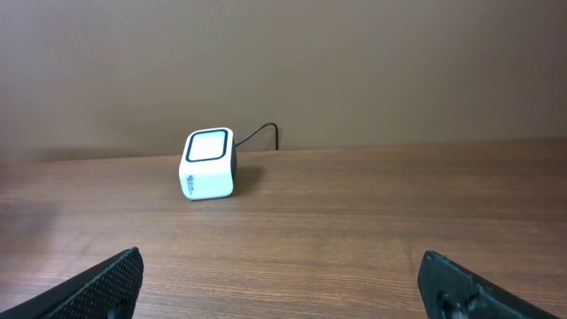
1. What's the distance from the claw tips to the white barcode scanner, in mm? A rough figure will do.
404mm
